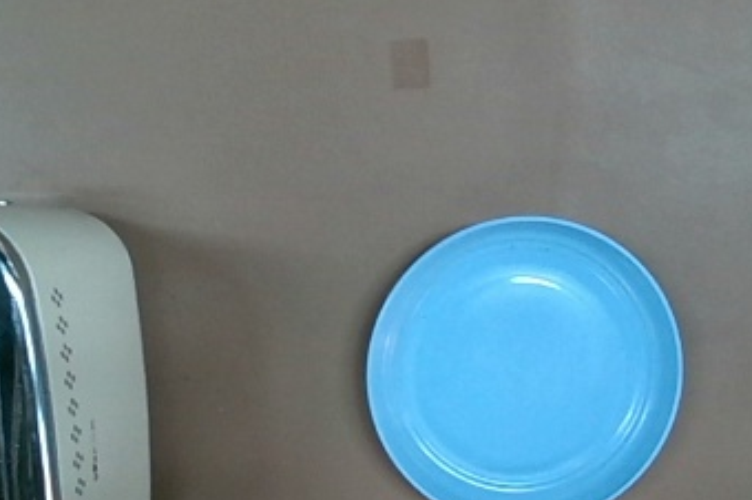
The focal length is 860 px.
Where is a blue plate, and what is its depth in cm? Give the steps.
Location: (525, 341)
Edge pixels: (368, 372), (682, 372)
Size in pixels = 682 - 368 = 314 px
Physical size ≈ 19.9 cm
Distance = focal length × physical size / size in pixels = 860 × 19.9 / 314 = 54.5 cm
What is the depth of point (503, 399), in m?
0.554
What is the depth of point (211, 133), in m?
0.535
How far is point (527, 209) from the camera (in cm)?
54.5
